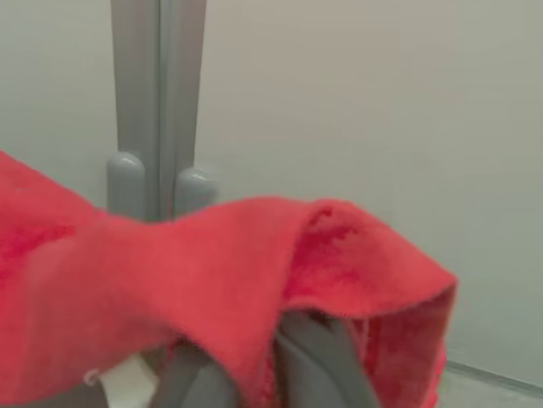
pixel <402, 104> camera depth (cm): 45.1
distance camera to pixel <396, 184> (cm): 49.6
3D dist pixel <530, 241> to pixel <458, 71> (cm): 17.1
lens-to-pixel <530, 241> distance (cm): 50.2
